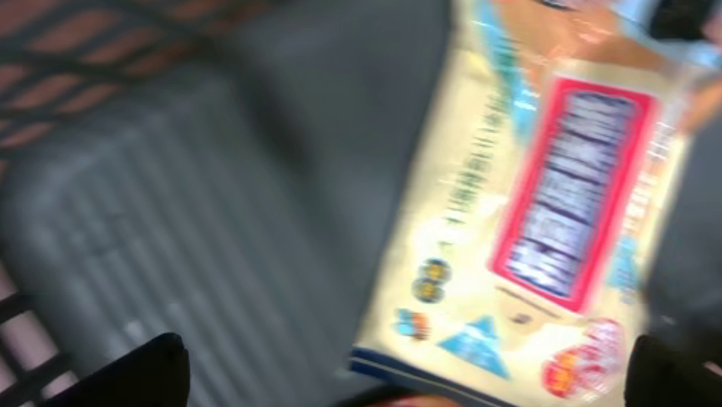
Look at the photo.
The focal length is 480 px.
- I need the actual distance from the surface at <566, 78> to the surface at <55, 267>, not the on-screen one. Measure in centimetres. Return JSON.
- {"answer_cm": 26}
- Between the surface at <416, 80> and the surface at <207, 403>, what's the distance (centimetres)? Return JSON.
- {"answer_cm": 20}
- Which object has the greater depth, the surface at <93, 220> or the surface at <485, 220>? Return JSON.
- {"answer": "surface at <93, 220>"}
